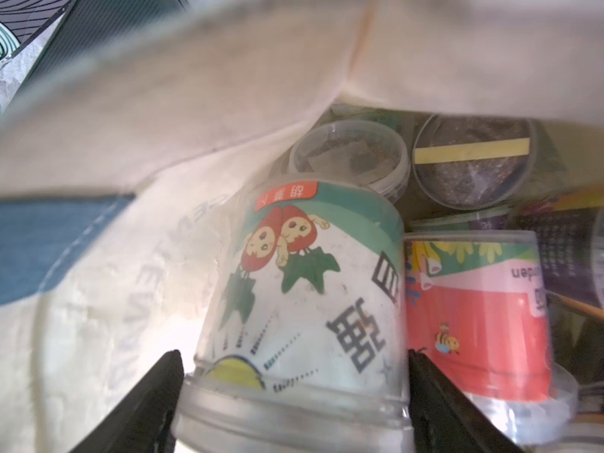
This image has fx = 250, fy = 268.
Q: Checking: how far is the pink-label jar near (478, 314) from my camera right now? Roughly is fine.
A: around 0.10 m
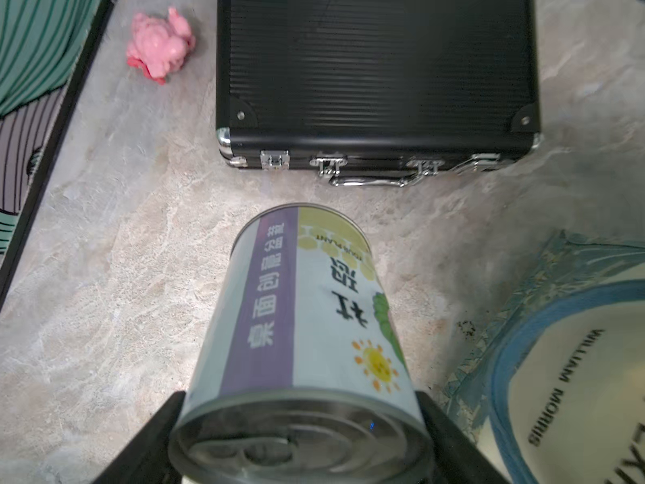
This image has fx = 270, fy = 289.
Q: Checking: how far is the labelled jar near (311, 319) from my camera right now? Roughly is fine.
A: around 0.08 m
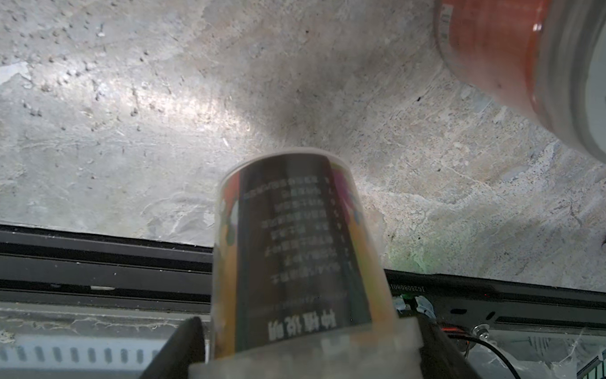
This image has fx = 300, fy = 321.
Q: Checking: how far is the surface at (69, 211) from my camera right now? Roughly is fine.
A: around 0.18 m
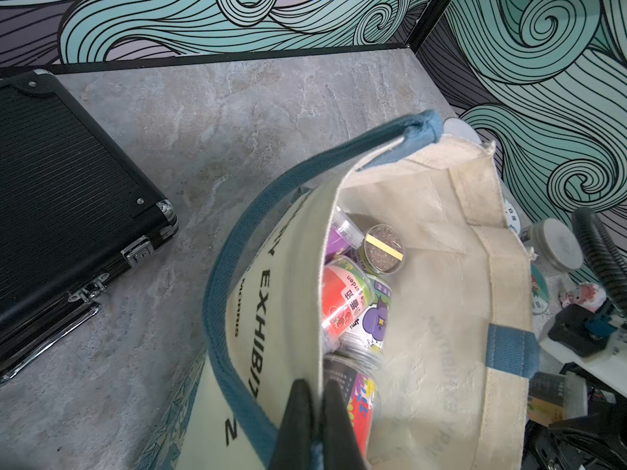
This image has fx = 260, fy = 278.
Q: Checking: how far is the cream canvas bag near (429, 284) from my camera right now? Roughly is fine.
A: around 0.31 m
